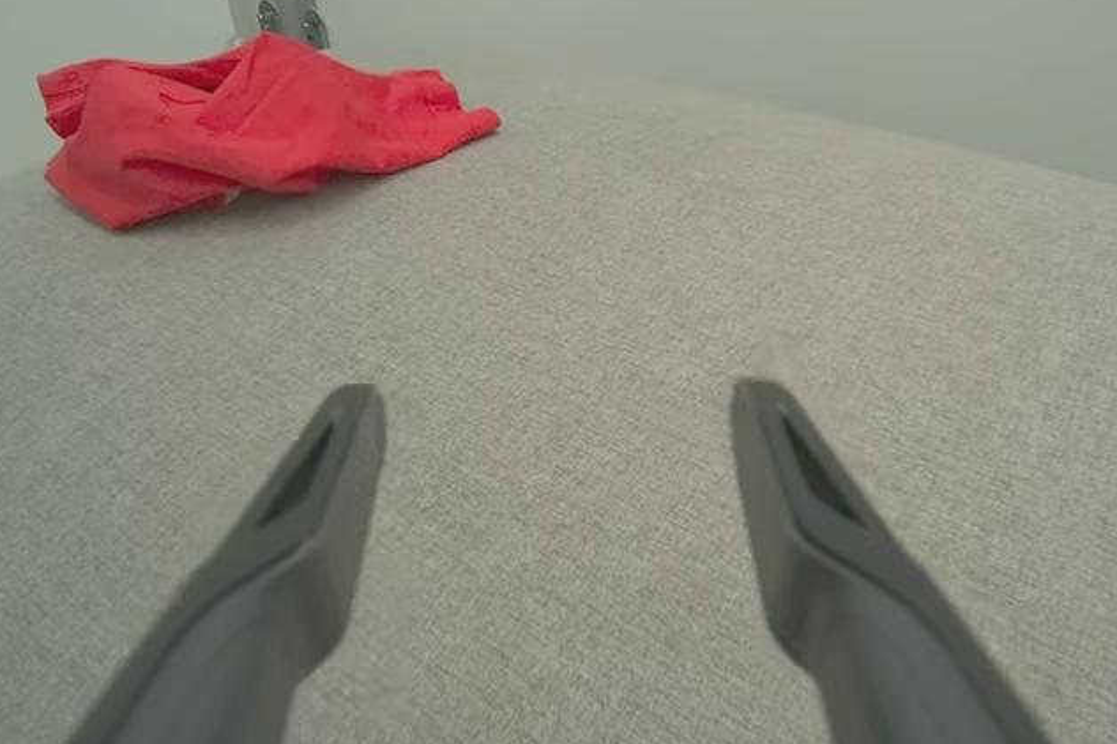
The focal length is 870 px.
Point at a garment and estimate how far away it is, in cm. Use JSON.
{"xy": [262, 117], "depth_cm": 38.5}
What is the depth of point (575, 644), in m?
0.220
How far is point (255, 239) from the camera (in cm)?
38.3
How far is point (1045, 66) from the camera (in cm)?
64.6
